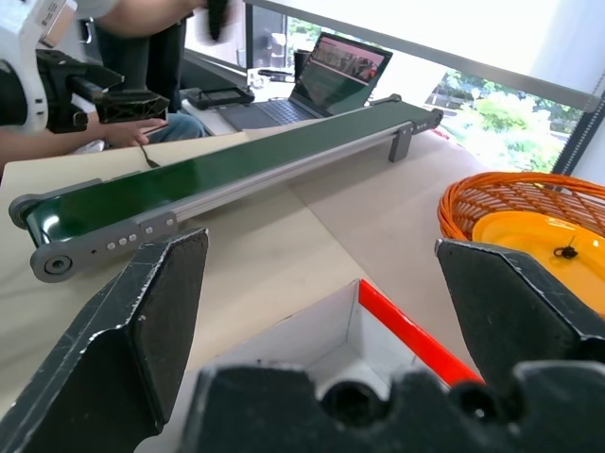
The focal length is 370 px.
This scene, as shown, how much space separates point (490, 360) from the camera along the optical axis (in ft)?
0.262

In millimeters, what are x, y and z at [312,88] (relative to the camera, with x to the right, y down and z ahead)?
(38, -381, 1032)

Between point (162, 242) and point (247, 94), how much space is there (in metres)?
1.099

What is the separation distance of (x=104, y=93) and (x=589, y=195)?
54.6cm

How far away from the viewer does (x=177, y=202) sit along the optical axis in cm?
38.5

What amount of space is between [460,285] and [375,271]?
13.27 inches

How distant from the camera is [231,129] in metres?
0.934

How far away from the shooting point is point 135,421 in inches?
2.58

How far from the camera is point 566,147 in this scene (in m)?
0.693

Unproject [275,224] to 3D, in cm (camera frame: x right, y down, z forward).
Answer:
(-3.0, -0.2, 47.8)

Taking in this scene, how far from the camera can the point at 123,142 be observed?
0.648 metres

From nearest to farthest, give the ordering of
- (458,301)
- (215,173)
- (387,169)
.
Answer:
(458,301) < (215,173) < (387,169)

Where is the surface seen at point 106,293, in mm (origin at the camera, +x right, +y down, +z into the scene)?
(-34, 12, 65)

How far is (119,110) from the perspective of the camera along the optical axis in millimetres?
283

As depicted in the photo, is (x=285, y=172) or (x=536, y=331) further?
(x=285, y=172)

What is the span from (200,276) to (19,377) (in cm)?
30.3

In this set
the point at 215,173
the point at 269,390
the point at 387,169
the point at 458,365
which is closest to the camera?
the point at 269,390

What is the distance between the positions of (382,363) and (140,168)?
458 millimetres

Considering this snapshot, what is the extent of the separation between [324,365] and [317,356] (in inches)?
0.42

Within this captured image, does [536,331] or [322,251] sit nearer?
[536,331]

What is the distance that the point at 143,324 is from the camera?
0.200ft

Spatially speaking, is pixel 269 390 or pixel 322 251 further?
pixel 322 251

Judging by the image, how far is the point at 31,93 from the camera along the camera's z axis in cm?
25.2
